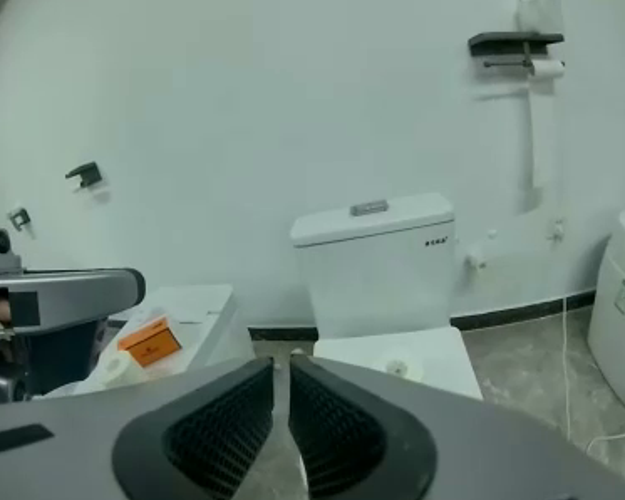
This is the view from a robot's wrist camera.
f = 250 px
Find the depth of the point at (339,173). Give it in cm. The depth is 81.6 cm.
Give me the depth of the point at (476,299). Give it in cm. Approximately 95.7 cm.
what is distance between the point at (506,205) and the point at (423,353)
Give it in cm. Estimated: 59.1 cm.
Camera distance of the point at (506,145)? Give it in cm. About 66.7 cm from the camera.
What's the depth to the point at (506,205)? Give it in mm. Maybe 758 mm.
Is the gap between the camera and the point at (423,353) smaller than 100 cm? yes
